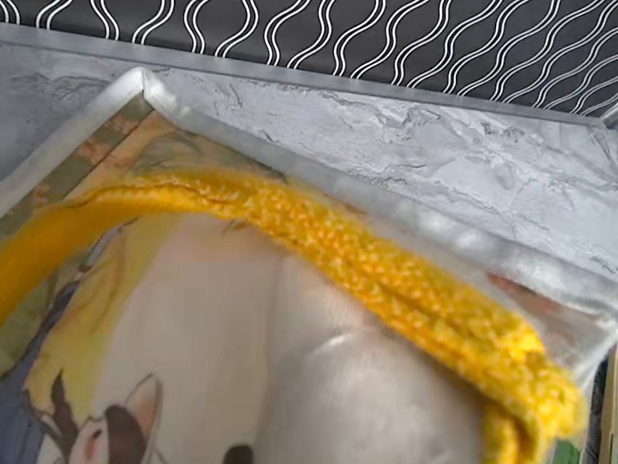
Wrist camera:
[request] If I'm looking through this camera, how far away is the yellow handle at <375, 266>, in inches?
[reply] Maybe 4 inches.
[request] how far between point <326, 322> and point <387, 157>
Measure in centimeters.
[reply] 42 centimeters
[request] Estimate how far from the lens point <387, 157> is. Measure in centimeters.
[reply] Approximately 50 centimeters.
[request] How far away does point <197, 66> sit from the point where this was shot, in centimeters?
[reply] I'd say 45 centimeters.
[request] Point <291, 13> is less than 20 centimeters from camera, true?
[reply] no
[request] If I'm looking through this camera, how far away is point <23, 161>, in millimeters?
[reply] Maybe 328 millimeters.
